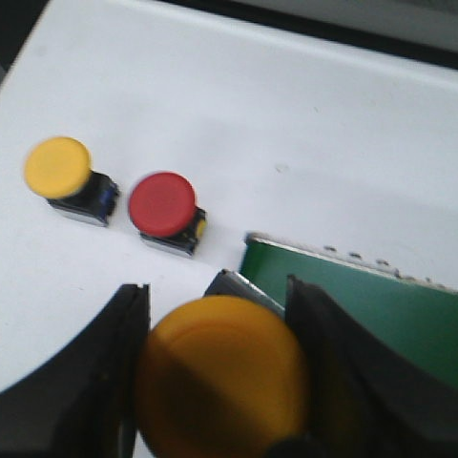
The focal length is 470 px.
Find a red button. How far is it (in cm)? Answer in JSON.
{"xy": [163, 199], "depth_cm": 25.7}
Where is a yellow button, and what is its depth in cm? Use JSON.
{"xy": [57, 166], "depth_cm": 26.6}
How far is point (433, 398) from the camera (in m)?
0.070
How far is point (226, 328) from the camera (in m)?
0.102
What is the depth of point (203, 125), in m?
0.353
